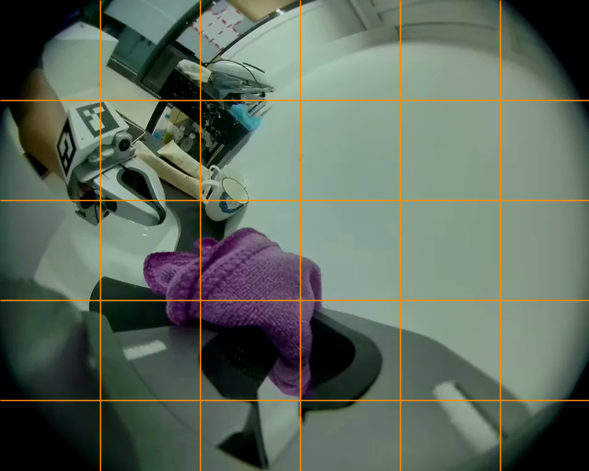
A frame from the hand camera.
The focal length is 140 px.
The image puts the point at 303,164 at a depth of 25.7 cm.
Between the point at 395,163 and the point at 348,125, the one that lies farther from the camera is the point at 348,125.
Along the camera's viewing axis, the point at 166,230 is 22.6 cm out.
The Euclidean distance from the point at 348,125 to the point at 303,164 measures 12.8 cm.
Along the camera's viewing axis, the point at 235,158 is 59.8 cm out.
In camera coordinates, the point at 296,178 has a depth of 24.8 cm.
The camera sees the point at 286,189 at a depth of 25.2 cm.
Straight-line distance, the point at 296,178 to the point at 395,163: 16.4 cm.
